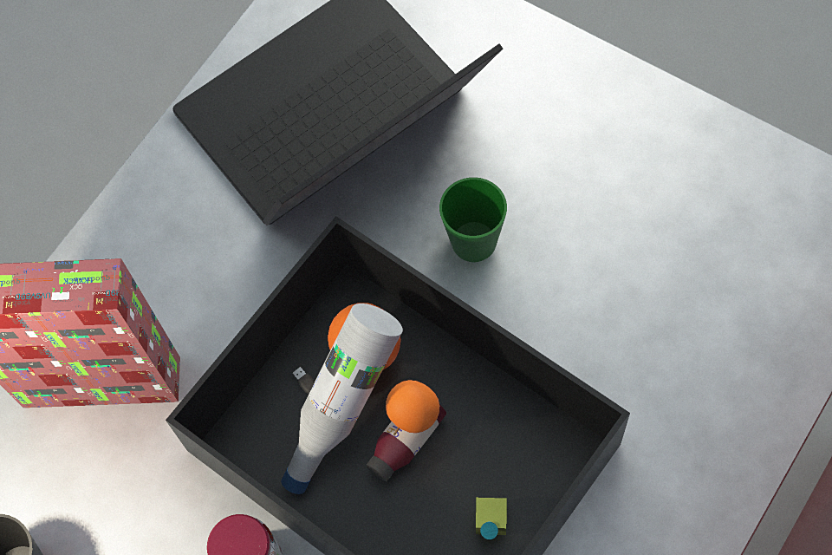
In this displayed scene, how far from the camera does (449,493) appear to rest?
1.59 m

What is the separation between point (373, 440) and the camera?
1.62m

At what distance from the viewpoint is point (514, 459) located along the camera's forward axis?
1.60 metres

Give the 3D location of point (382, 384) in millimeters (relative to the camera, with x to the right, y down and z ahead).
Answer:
(-39, 125, 1647)

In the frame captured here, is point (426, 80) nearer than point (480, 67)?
No

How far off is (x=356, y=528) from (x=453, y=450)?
142 millimetres

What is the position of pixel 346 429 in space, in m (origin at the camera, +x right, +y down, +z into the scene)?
(-0.076, 0.166, 1.537)

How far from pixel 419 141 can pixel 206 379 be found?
1.433 ft

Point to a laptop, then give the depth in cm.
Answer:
(318,101), 179.0 cm

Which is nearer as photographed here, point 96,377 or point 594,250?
point 96,377

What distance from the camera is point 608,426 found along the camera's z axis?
1559 mm

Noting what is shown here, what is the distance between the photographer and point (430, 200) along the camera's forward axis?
1.74 meters

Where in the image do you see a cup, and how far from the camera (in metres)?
[473, 217], 1.713 metres

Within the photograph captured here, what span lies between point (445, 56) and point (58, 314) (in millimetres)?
665

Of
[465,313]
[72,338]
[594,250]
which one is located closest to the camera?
[72,338]

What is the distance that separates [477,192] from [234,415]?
1.275 feet

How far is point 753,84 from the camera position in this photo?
2774 mm

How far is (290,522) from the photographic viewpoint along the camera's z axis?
60.41 inches

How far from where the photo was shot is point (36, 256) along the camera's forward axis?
2.70 meters
